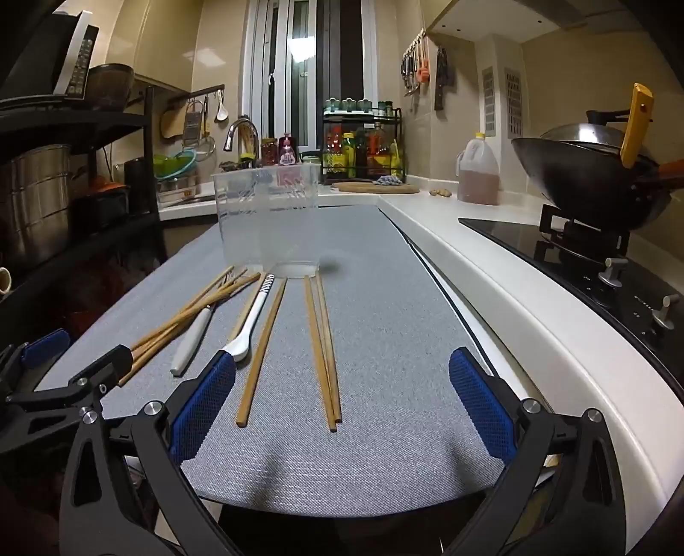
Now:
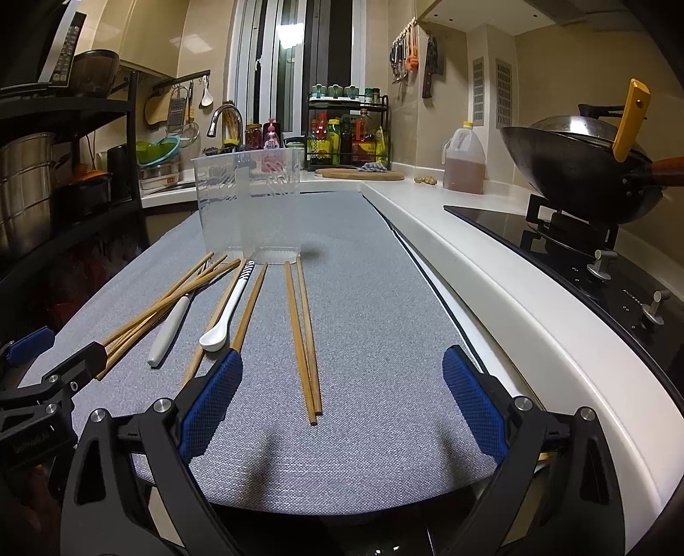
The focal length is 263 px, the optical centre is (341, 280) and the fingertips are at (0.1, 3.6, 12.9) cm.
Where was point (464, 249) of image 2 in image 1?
[478, 262]
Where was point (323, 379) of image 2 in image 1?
[343, 388]
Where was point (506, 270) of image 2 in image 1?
[519, 281]
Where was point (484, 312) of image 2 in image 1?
[498, 324]
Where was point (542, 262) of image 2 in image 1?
[555, 272]
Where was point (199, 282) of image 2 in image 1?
[220, 295]
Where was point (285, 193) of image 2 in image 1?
[303, 207]
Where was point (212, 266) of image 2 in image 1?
[232, 279]
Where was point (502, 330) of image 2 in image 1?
[516, 341]
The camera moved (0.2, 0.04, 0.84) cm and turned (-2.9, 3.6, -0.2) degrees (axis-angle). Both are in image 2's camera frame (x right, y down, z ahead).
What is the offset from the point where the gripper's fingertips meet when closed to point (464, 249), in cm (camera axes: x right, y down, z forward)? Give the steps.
Match in image 1: (478, 262)
Lens distortion: too large to triangulate
Estimated depth ~ 26.3 cm
Right of the camera ~ 13.3 cm
Down from the camera ~ -3.3 cm
Offset = (right, down, depth) - fingertips = (13.3, -3.3, 26.3) - (0.1, 3.6, 12.9) = (13.2, -6.9, 13.4) cm
Is that point where the fingertips would close? no
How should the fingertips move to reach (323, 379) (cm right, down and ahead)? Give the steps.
Match in image 1: (343, 388)
Lens distortion: small
Without the rotation = (343, 388) rotated by (2.9, -3.6, 0.2) degrees = (326, 373)
Shift in y = 373 - 379 = -6 px, too small to triangulate
Estimated depth ~ 17.9 cm
Right of the camera ~ -1.3 cm
Down from the camera ~ 7.1 cm
Offset = (right, down, depth) - fingertips = (-1.3, 7.1, 17.9) - (0.1, 3.6, 12.9) = (-1.4, 3.5, 5.0) cm
Is that point where the fingertips would close? no
